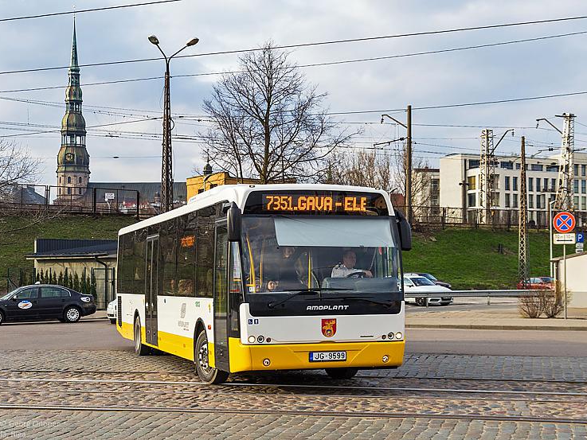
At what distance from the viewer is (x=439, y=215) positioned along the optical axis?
79232 millimetres

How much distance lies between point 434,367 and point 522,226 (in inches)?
1343

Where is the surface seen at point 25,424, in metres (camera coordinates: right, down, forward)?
(-2.99, 2.28, 9.64)

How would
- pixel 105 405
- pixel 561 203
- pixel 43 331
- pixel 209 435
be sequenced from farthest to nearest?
pixel 561 203 → pixel 43 331 → pixel 105 405 → pixel 209 435

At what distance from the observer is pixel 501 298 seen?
2147 inches

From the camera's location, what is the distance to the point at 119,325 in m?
20.3

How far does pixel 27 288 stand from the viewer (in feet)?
107

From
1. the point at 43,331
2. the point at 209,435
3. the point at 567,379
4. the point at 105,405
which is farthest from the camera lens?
the point at 43,331

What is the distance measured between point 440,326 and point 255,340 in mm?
16976

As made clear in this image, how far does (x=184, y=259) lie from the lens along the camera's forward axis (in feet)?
47.2

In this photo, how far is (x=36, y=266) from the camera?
4886 centimetres

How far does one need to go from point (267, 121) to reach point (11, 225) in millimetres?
24668

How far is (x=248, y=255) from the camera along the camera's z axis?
11.7 meters

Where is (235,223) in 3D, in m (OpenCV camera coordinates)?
(-0.77, 0.05, 11.45)

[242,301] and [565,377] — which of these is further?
[565,377]

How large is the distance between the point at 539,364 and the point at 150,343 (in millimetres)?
7289

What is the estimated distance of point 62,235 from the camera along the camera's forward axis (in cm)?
6144

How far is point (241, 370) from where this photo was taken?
450 inches

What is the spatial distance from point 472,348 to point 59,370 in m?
8.91

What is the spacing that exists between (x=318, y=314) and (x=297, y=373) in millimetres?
3296

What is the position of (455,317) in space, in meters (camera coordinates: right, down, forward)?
(5.77, 3.48, 30.81)

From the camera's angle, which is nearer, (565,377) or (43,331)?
(565,377)
